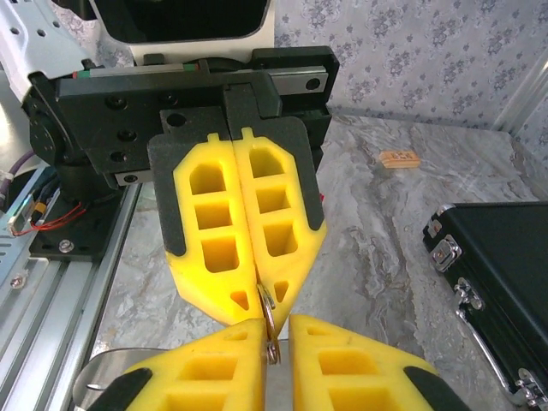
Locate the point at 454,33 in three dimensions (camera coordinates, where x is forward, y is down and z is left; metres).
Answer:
(0.607, -0.316, -0.328)

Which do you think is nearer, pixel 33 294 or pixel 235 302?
pixel 235 302

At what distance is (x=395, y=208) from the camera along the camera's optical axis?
0.476 metres

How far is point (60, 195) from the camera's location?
38.7cm

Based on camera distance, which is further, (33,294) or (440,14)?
(440,14)

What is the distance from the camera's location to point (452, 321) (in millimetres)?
356

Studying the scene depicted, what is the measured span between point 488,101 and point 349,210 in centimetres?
49.5

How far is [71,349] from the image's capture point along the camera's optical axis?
28.2cm

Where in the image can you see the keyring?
(270, 329)

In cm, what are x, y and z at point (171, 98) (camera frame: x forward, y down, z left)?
(11.4, -3.7, 3.5)

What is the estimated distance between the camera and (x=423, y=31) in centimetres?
60.1

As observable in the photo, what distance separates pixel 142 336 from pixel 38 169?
282mm

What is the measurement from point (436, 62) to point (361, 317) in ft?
1.781

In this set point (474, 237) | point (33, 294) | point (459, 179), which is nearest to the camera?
point (33, 294)

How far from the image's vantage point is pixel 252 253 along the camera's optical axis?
10.2 cm

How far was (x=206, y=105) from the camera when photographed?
0.392 feet

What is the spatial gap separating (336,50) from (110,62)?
41.4cm

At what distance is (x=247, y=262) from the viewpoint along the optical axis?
101mm
